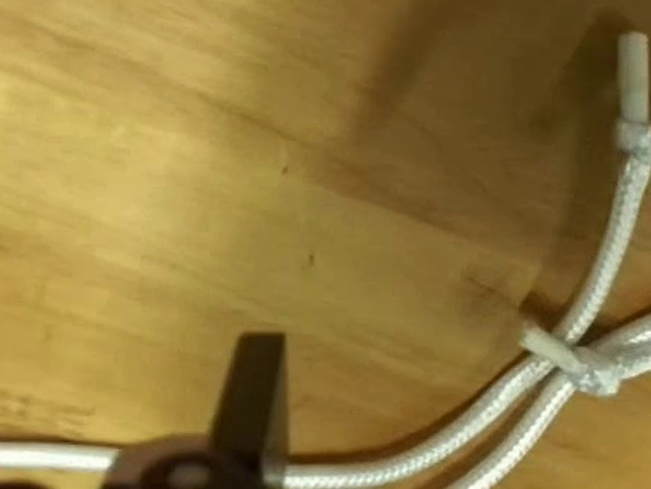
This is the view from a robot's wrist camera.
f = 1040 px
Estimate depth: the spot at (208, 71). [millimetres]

It's 235 mm away.

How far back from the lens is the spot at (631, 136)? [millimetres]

Roughly 231 mm.

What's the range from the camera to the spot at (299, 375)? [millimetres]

269 mm.

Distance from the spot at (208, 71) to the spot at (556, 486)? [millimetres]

Around 147 mm.

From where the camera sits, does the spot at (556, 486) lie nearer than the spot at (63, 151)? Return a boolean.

false

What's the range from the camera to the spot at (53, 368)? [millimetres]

Depth: 267 mm.

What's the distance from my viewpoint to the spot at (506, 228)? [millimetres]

252 mm, roughly.

